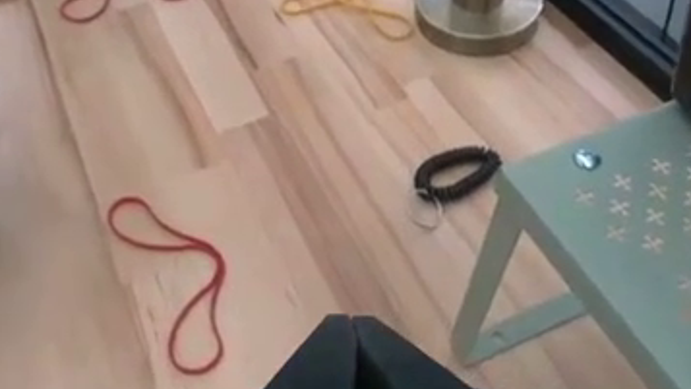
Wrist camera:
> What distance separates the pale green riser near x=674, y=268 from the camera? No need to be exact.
20 cm
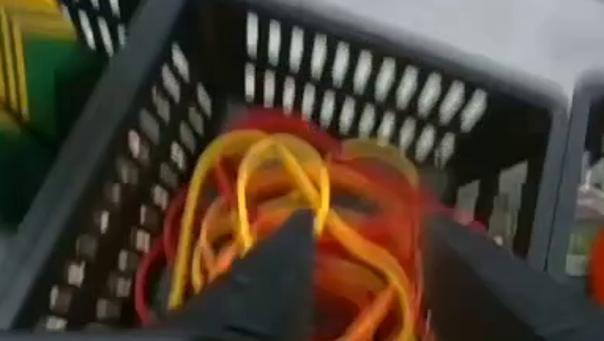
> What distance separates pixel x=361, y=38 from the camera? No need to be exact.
14 cm
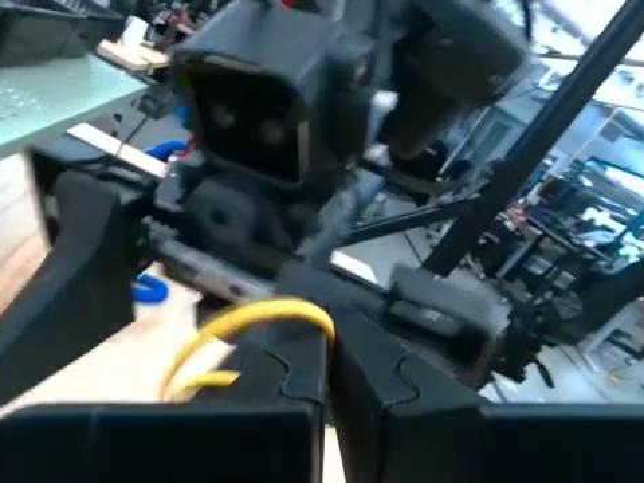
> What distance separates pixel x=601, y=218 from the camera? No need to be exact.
445 cm
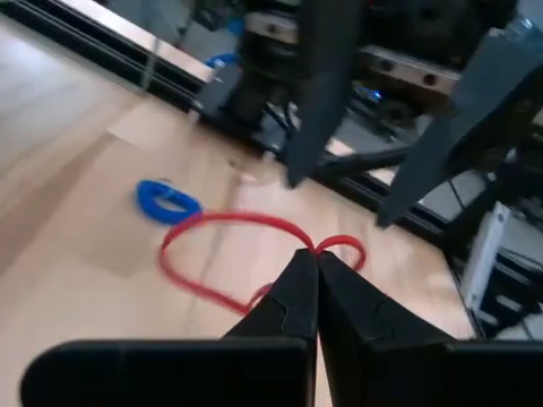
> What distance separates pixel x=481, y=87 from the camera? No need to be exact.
13 cm
